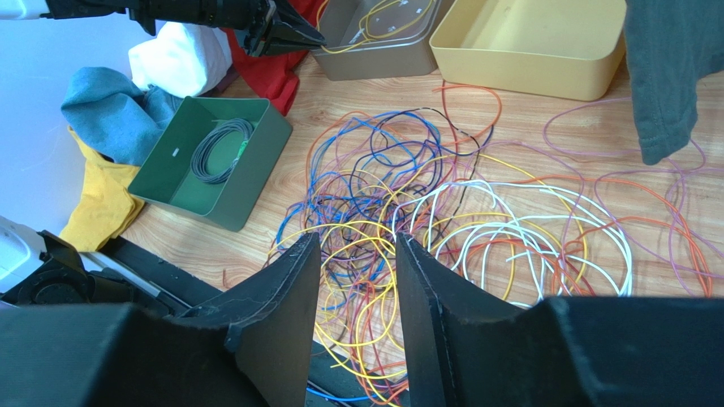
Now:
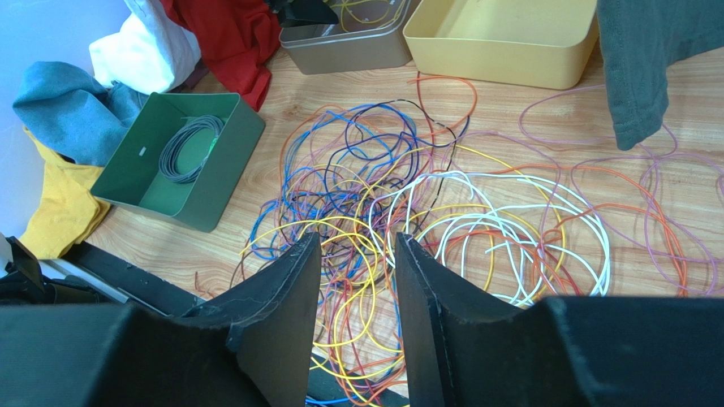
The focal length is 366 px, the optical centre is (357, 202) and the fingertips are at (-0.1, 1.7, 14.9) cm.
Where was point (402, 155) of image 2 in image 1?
[426, 162]
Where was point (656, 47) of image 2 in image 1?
[686, 63]
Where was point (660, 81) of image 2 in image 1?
[689, 96]
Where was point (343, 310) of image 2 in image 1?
[365, 312]
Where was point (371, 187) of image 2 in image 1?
[395, 193]
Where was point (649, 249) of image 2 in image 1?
[673, 263]
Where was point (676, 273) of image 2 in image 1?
[700, 288]
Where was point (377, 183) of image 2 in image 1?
[401, 189]
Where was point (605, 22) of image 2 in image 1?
[632, 40]
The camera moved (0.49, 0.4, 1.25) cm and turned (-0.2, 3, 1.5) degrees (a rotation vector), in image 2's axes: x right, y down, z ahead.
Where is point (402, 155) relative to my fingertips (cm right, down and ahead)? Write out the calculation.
Same point in image 1: (426, 162)
Lens distortion: small
With the camera's turn undone = (426, 162) rotated by (0.2, -3, -1.5) degrees = (405, 160)
Disparity in y = 160 - 155 = 5 px, too small to triangulate
Depth: about 39.5 cm
Right of the camera = (x - centre x) * depth / focal length = (402 - 357) * 39.5 / 366 = 4.9 cm
Down from the camera = (y - centre y) * depth / focal length = (155 - 202) * 39.5 / 366 = -5.1 cm
Offset = (right, down, depth) - fingertips = (4.9, -5.1, 39.5) - (-0.1, 1.7, 14.9) = (5.0, -6.8, 24.6) cm
Is that point where the fingertips would close? no
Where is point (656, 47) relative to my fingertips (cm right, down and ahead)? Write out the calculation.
Same point in image 1: (686, 63)
Lens distortion: small
With the camera's turn undone = (686, 63) rotated by (0.2, -3, -1.5) degrees = (650, 60)
Disparity in y = 60 - 47 = 13 px
Pixels from centre = 60 - 202 = -142 px
Depth = (focal length * move down - pixels from centre * move ahead) / disparity = (366 * 0.4 - (-142) * 1.25) / 13 = (146.4 - (-177.5)) / 13 = 323.9 / 13 = 24.9 cm
Right of the camera: about 20.7 cm
Down from the camera: about -10.7 cm
Offset = (right, down, depth) - fingertips = (20.7, -10.7, 24.9) - (-0.1, 1.7, 14.9) = (20.8, -12.4, 10.0) cm
Is that point where the fingertips would close? no
